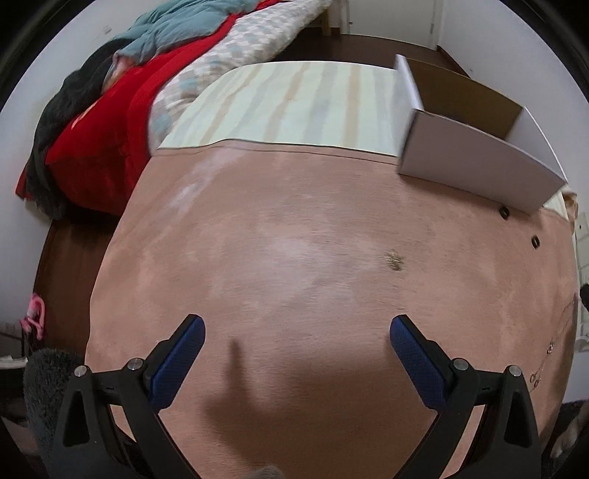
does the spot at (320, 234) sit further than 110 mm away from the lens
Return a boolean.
True

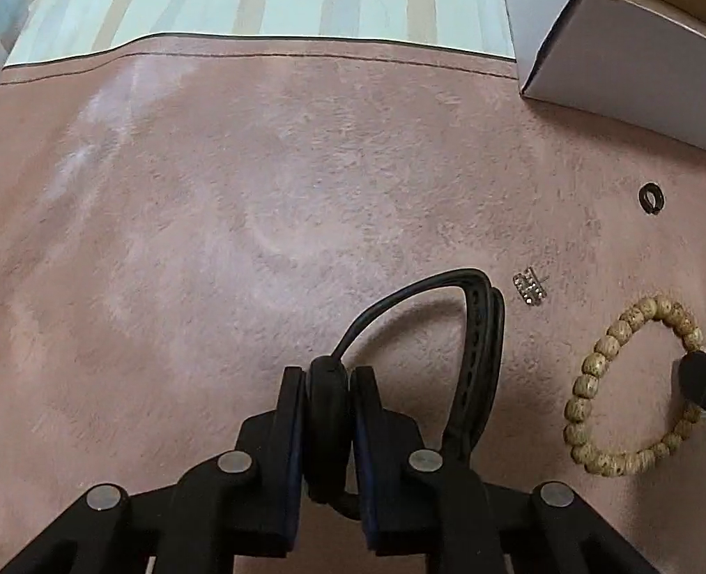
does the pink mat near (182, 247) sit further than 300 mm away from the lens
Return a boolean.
False

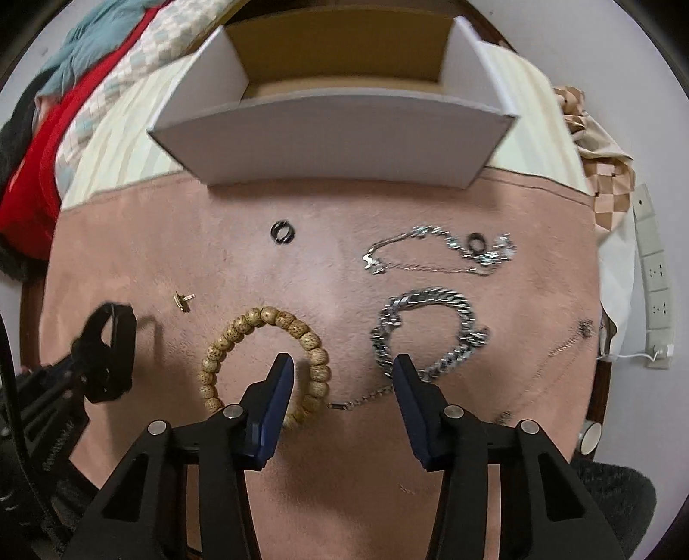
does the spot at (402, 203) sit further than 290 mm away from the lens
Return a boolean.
False

